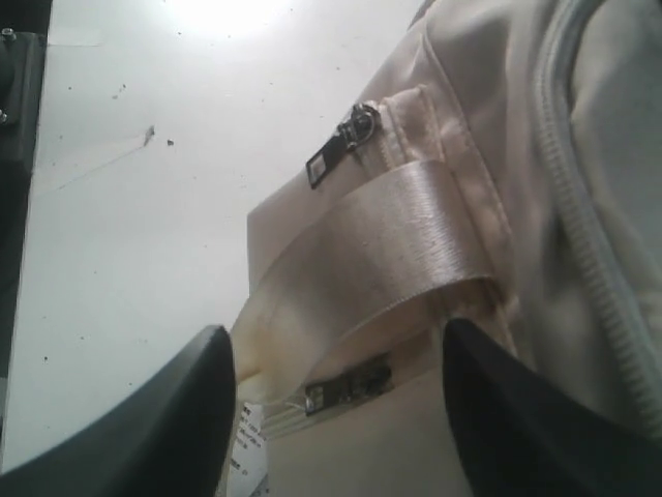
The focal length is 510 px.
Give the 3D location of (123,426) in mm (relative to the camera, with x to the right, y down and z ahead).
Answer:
(-31, 30, 78)

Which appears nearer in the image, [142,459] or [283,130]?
[142,459]

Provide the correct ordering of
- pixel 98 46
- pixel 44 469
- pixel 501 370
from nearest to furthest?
pixel 44 469 → pixel 501 370 → pixel 98 46

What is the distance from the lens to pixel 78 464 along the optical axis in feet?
0.22

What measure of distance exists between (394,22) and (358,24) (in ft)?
0.11

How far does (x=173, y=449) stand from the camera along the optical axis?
0.09 metres

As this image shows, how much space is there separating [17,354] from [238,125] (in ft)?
0.64

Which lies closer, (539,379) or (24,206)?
(539,379)

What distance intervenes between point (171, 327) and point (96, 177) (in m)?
0.11

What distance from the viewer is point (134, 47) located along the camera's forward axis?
39.1 centimetres

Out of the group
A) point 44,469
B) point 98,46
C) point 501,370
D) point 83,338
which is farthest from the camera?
point 98,46

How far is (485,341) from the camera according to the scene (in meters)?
0.10

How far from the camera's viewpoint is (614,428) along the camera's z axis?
74 millimetres

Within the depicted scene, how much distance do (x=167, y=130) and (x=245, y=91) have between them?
2.67 inches

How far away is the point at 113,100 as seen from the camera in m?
0.36

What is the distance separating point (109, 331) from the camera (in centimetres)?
27.4

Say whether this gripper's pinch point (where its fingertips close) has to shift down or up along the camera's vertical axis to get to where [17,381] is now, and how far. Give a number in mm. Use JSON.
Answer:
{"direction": "down", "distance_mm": 44}

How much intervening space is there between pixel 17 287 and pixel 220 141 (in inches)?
5.96

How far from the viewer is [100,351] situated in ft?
0.88

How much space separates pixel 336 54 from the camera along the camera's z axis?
0.42 meters

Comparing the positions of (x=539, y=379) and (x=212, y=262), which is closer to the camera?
(x=539, y=379)

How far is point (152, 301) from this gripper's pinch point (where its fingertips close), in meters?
0.20

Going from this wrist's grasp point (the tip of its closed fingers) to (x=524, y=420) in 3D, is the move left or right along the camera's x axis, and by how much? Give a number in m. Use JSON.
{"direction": "right", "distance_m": 0.029}

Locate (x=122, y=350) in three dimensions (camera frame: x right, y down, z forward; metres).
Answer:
(-0.109, 0.066, 0.270)

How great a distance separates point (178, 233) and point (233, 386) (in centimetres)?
20.0

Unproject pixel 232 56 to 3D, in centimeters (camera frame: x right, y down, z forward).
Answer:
(-7.7, -13.3, 40.1)

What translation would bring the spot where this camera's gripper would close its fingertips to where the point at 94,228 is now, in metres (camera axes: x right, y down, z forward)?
(-0.142, -0.032, 0.185)
